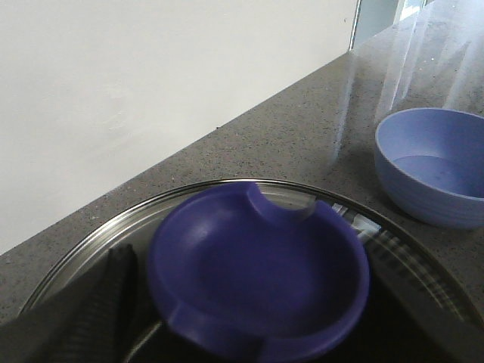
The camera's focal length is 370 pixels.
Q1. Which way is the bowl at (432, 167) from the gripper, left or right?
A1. Relative to my fingers, the bowl at (432, 167) is on my right.

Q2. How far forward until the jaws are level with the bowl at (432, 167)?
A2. The remaining forward travel before the fingers are even with the bowl at (432, 167) is 28.4 cm.

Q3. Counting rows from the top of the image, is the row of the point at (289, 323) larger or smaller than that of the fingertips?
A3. The row number is larger for the point at (289, 323).

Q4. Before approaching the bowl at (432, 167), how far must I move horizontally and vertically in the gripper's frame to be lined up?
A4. In the end effector's frame, pointing the fingers straight at the bowl at (432, 167) calls for a shift of 21.2 cm right and 7.3 cm down.

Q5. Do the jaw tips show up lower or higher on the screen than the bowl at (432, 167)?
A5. In the frame, the jaw tips appear lower than the bowl at (432, 167).

